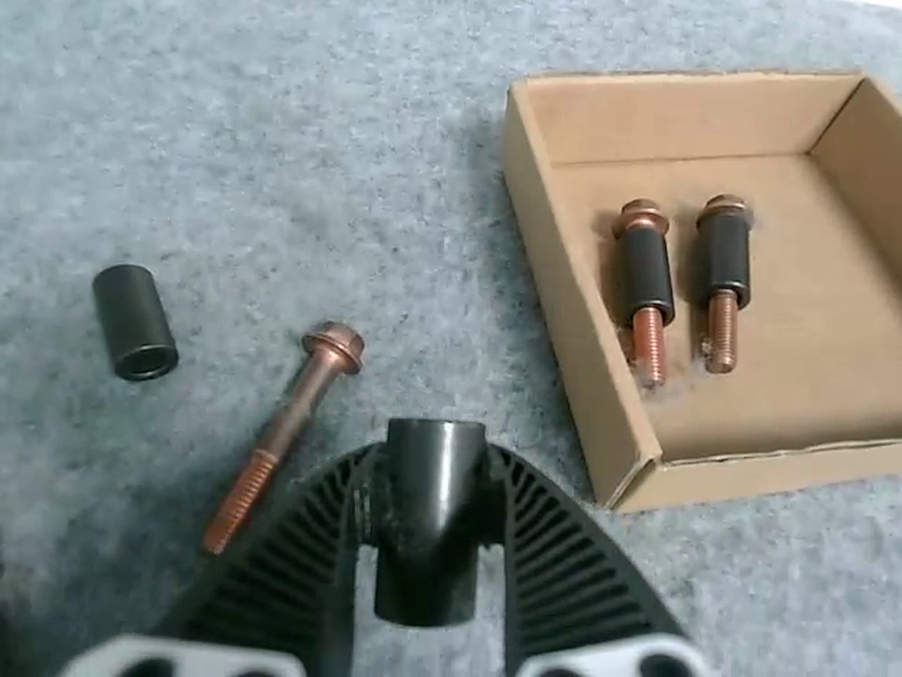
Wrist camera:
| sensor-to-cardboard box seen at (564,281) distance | 19.4 centimetres. |
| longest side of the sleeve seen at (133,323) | 3.7 centimetres. |
